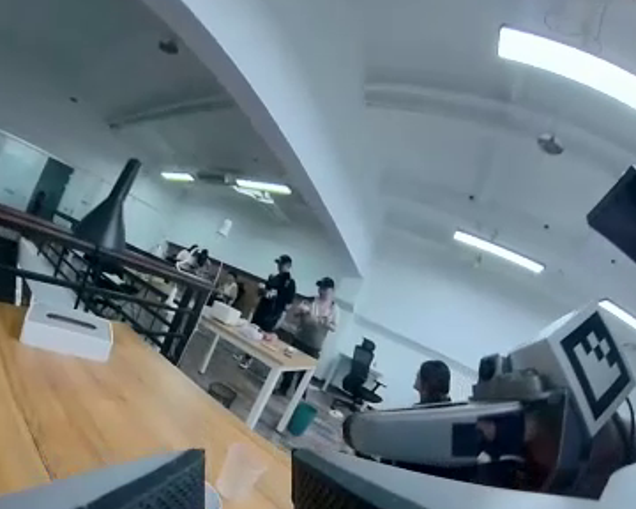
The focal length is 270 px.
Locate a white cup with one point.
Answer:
(211, 502)

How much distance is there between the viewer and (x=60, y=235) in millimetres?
775

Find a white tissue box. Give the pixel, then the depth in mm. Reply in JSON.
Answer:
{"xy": [69, 333], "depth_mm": 410}

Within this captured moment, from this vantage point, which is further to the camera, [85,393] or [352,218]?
[352,218]

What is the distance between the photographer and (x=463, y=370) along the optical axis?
12.673 ft

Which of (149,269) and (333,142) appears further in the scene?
(333,142)

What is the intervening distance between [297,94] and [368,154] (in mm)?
1680

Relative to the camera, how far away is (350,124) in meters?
2.824

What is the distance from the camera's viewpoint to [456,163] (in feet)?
10.231

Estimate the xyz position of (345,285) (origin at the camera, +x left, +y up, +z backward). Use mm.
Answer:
(-501, -545, -4884)

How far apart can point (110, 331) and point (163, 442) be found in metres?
0.355

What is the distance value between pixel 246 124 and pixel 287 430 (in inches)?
162.87

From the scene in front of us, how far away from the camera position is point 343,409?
362.9cm

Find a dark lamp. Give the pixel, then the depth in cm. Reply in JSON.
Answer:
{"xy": [112, 209], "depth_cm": 53.9}

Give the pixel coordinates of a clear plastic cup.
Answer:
(242, 471)

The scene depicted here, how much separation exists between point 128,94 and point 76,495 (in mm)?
5614

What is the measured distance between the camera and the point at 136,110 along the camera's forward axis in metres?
4.134

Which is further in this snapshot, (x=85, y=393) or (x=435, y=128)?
(x=435, y=128)

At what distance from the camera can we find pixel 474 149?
281.2 centimetres

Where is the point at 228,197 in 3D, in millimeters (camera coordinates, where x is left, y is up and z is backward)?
(2026, 1409, -6103)

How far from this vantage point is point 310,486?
0.073 m
